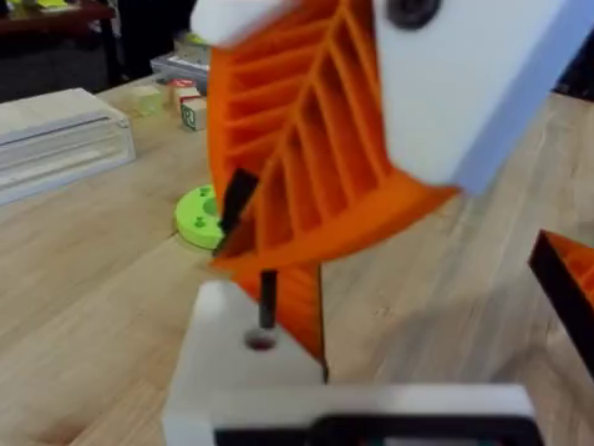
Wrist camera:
Which of the pale box @ x=29, y=142 and the white holder @ x=240, y=365 is at the front, depth-wise?
A. the pale box
B. the white holder
B
I need to know: is the point at x=303, y=287 over 2 inches from the camera?
A. No
B. Yes
B
Need to know the nearer one: the point at x=105, y=39 or the point at x=429, y=130.
A. the point at x=429, y=130
B. the point at x=105, y=39
A
Need depth of the point at x=44, y=136 from the camera.
A. 78.2 inches
B. 19.1 inches
C. 38.6 inches
D. 9.5 inches
B
What's the depth to the point at x=432, y=416?
A. 3.1 inches
B. 6.3 inches
C. 2.1 inches
D. 4.4 inches
A
